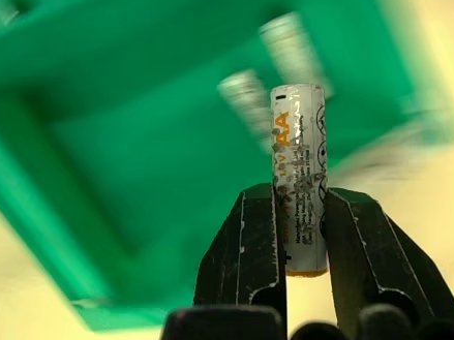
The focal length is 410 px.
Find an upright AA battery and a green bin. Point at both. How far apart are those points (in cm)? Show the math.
Upright AA battery: pixel (296, 177), depth ≈ 10.0 cm
Green bin: pixel (100, 181), depth ≈ 19.7 cm
Gap in the image plane ≈ 8.9 cm
Depth gap = 19.7 - 10.0 = 9.7 cm
Total distance = √(gap in the image plane² + depth gap²) = √(8.9² + 9.7²) = 13.2 cm
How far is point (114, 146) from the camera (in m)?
0.199
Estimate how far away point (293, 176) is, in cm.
10.1
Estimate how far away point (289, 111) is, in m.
0.102
